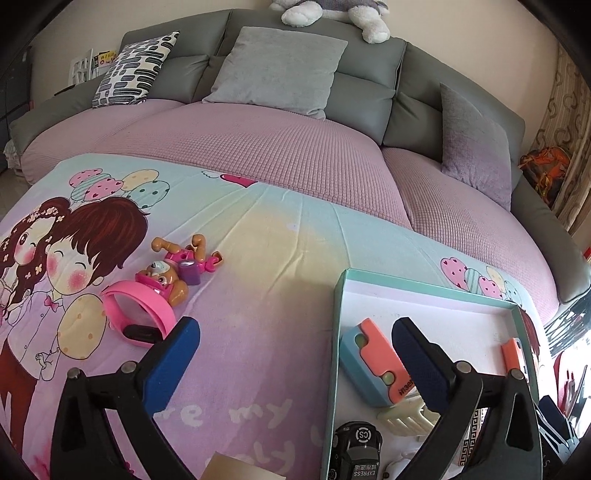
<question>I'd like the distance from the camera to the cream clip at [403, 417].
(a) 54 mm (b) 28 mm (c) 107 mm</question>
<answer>(c) 107 mm</answer>
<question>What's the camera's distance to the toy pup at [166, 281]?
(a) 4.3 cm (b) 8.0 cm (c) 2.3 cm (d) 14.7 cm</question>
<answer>(d) 14.7 cm</answer>
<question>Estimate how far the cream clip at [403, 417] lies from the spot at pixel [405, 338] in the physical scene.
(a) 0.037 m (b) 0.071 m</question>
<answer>(b) 0.071 m</answer>
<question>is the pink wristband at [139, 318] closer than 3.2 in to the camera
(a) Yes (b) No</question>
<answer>(b) No</answer>
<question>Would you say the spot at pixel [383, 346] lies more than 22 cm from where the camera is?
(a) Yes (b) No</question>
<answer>(b) No</answer>
